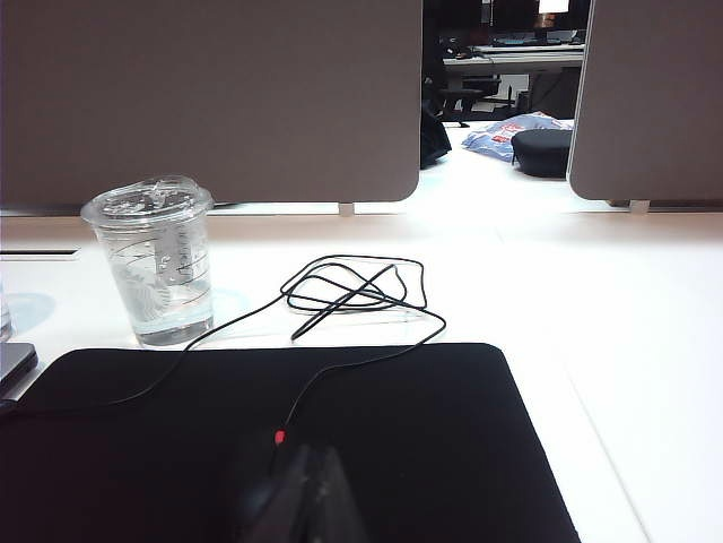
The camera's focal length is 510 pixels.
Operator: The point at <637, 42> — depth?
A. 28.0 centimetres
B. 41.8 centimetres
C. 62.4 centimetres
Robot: C
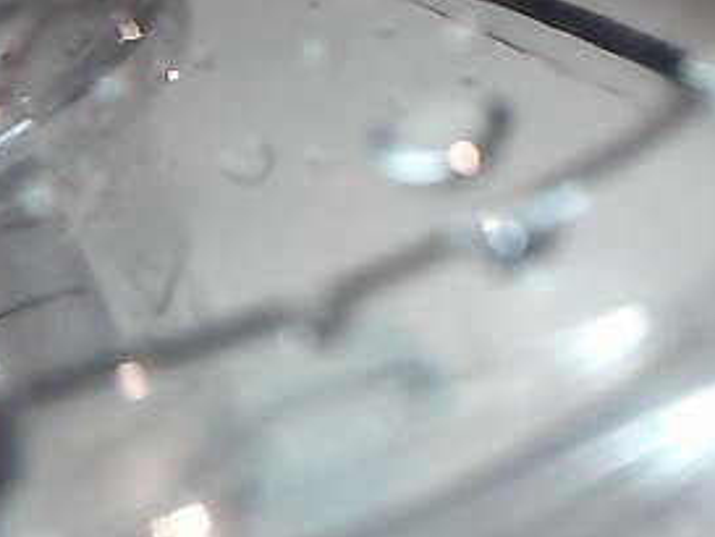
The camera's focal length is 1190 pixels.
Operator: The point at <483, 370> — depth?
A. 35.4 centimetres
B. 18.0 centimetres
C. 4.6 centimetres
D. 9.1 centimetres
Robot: A
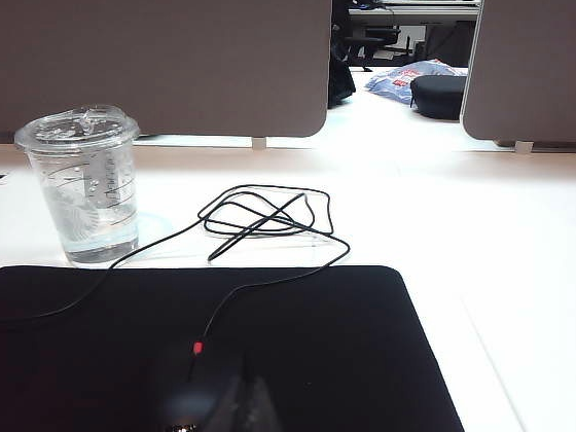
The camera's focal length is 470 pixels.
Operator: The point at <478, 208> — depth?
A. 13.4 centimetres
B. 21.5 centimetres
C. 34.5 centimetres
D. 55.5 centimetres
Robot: D
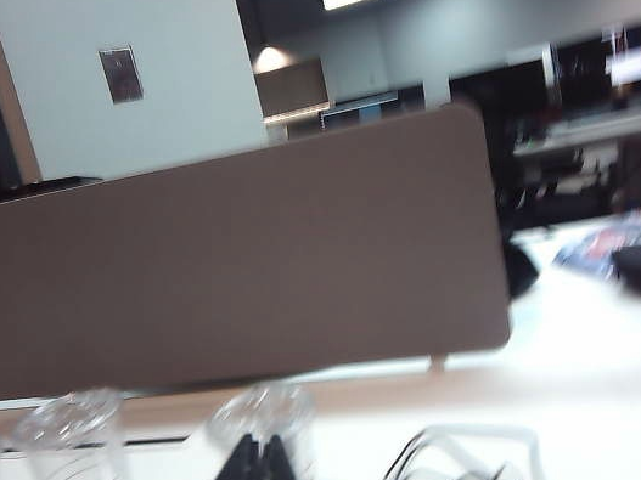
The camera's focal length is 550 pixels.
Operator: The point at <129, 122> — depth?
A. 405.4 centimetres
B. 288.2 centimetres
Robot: B
